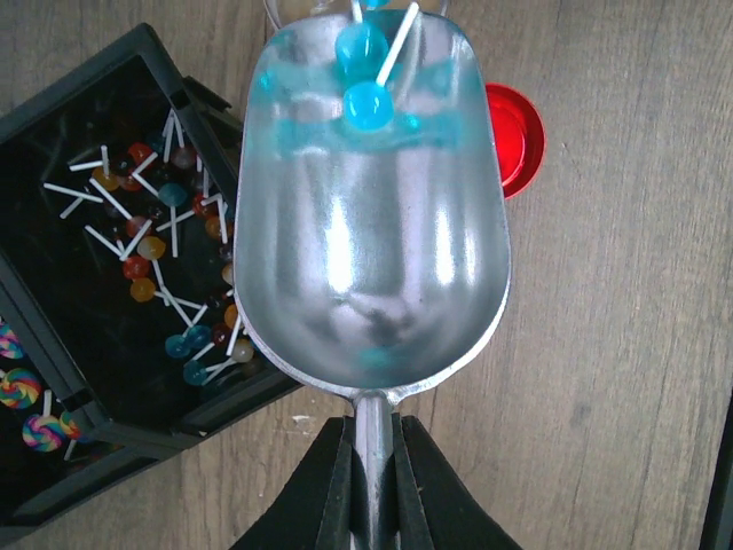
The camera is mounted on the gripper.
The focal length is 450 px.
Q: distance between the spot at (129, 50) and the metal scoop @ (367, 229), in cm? 15.2 centimeters
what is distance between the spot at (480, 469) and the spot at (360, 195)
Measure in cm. 23.4 centimeters
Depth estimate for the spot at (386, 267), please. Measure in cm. 10.7 centimeters
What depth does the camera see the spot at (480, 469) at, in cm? 28.5 centimeters
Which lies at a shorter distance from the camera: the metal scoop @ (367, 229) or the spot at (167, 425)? The metal scoop @ (367, 229)
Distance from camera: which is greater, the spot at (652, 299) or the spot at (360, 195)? The spot at (652, 299)
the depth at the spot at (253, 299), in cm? 9.5 centimeters
